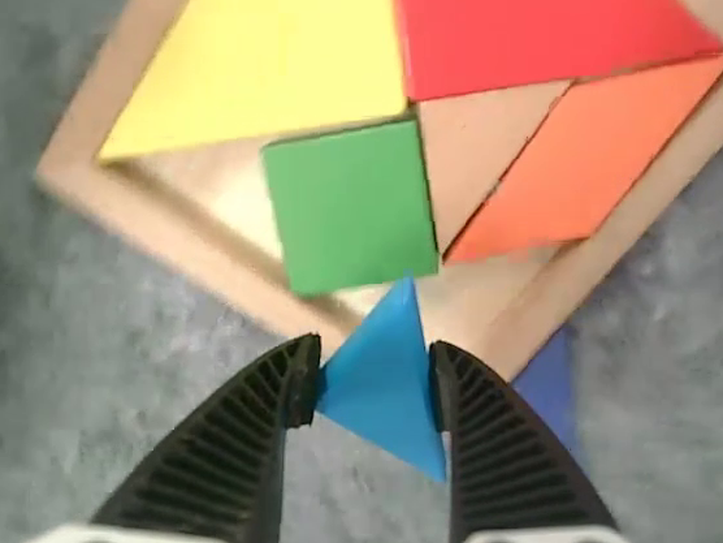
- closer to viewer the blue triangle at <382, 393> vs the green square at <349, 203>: The blue triangle.
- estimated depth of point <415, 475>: 172 mm.
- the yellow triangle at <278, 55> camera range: 126 mm.
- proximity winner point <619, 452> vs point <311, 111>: Point <311, 111>.
